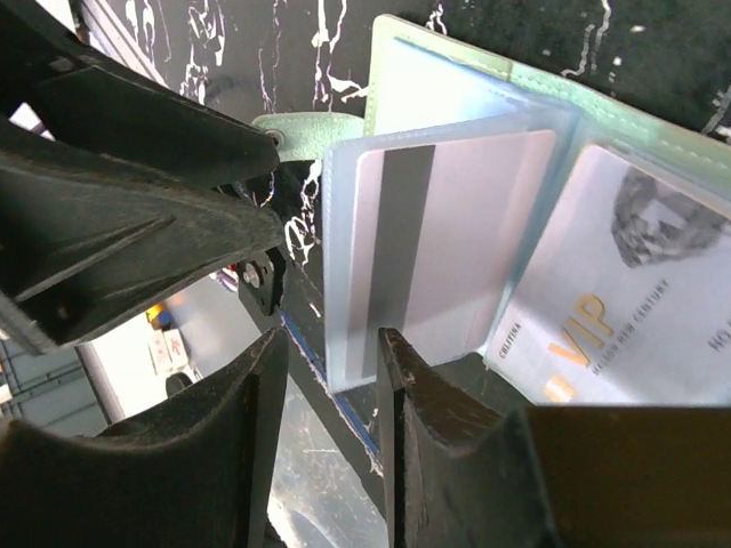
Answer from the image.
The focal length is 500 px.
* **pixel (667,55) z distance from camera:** 109 millimetres.
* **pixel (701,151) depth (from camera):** 108 millimetres.
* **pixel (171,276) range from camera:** 160 millimetres.
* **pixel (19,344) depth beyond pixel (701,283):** 33 millimetres.
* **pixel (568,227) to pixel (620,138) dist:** 26 millimetres.
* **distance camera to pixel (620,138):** 120 millimetres.
